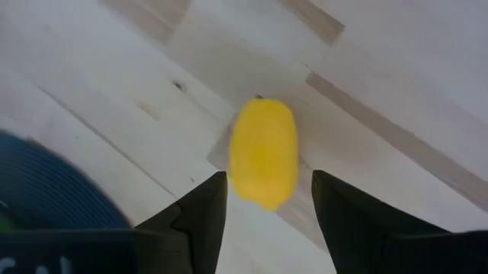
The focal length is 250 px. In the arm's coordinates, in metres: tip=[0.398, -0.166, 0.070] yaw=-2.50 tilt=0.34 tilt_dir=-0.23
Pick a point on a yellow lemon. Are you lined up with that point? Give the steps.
Yellow lemon: pixel (263, 164)
Spot straight below the gripper: (278, 165)
Error right in the picture ≈ -0.009 m
Error up in the picture ≈ 0.000 m
Picture right, in the arm's axes = (cos(yaw), sin(yaw)) = (cos(-2.50), sin(-2.50)) = (-0.801, -0.598)
Picture up, in the arm's axes = (-sin(yaw), cos(yaw)) = (0.598, -0.801)
Move = error right × picture right + error up × picture up = -0.009 × (-0.801, -0.598) + 0.000 × (0.598, -0.801) = (0.007, 0.005) m
Target = tip + move = (0.398, -0.166) + (0.007, 0.005) = (0.405, -0.161) m
Length of the move = √(0.007² + 0.005²) = 0.009 m
Lined up (within 0.02 m)? 0.009 < 0.02, so yes
